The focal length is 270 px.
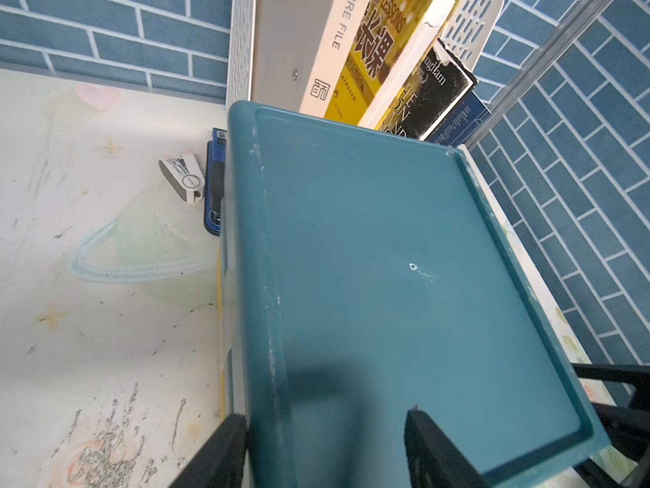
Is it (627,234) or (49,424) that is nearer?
(49,424)

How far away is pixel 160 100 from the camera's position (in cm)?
44.8

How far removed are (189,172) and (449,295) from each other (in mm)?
356

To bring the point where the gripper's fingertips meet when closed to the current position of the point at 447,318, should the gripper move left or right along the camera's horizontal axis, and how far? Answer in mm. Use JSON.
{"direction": "right", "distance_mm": 62}

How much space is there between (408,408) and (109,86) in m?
0.57

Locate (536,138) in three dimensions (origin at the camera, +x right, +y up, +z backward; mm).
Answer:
(497, 229, -647)

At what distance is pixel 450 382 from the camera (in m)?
0.12

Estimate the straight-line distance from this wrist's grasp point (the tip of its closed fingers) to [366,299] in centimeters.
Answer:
4.7

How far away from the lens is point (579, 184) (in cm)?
57.7

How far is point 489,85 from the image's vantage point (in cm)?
66.9

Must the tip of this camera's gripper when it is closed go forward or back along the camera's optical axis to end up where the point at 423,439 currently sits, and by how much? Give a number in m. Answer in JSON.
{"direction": "back", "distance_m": 0.018}

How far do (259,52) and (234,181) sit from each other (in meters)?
0.23

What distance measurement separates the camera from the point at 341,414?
0.302 ft

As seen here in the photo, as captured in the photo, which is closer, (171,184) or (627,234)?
(171,184)

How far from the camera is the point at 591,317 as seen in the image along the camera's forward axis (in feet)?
1.85

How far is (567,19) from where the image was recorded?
0.57 meters

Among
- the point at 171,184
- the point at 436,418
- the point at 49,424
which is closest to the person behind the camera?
the point at 436,418

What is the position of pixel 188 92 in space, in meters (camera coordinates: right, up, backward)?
(-0.238, 0.245, -0.492)

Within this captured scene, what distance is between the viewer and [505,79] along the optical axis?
665mm

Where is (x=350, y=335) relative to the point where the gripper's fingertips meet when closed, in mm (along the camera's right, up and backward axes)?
(10, 20, -18)

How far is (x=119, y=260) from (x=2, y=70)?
0.31 m

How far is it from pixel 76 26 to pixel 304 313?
531 millimetres

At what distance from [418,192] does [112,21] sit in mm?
491

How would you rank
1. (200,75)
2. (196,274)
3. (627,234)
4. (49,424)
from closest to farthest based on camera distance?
(49,424) < (196,274) < (200,75) < (627,234)

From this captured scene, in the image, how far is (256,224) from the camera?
0.12 m

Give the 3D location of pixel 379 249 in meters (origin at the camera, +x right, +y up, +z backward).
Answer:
(0.028, -0.003, -0.140)

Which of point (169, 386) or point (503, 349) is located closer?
point (503, 349)
